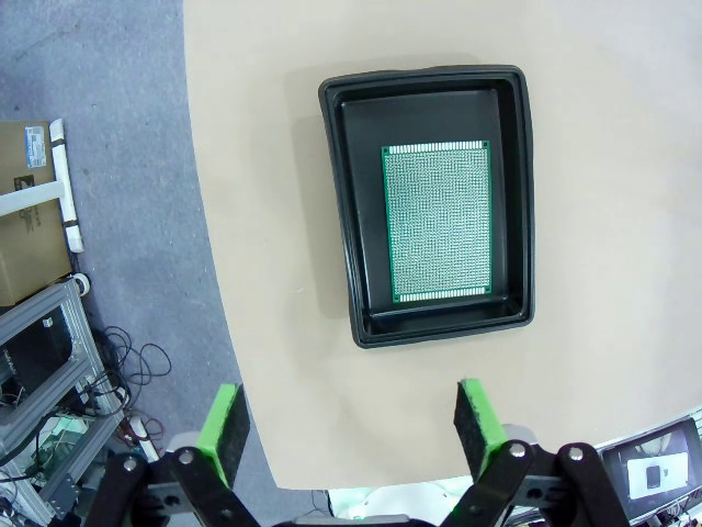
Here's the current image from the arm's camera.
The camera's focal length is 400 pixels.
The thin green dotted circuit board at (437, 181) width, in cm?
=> 8.0 centimeters
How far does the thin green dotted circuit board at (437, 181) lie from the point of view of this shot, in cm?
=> 27.8 centimeters
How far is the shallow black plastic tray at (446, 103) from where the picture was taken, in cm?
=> 25.8 centimeters
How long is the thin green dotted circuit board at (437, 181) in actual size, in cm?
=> 11.9 centimeters
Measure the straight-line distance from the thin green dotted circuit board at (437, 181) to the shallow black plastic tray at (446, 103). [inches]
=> 2.3 inches
